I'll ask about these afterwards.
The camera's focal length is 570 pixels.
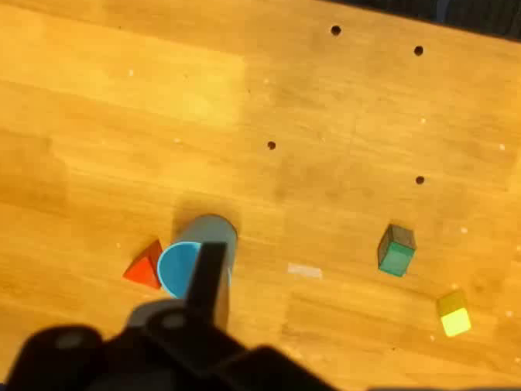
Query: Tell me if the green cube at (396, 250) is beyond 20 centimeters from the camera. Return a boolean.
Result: true
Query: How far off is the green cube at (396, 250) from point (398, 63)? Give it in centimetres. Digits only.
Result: 18.7
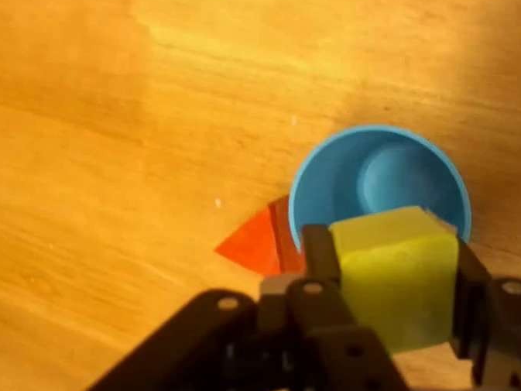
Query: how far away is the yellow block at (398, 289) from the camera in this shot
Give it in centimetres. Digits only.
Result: 14.4
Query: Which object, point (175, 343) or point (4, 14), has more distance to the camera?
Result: point (4, 14)
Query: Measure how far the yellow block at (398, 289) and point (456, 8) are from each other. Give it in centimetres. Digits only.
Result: 20.5
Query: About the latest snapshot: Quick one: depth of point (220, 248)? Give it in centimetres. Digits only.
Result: 36.1
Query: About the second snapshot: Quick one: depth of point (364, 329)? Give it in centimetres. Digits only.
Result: 10.1
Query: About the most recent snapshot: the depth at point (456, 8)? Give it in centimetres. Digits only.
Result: 29.5
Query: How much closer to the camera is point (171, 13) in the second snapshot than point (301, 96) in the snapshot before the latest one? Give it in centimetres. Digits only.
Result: 20.8
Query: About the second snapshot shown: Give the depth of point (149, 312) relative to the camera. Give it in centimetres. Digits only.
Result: 42.0
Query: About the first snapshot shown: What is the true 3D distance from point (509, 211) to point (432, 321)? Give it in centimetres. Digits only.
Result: 16.2
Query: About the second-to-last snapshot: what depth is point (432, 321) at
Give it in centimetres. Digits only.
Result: 65.8
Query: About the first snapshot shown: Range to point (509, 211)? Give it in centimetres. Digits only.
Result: 58.3
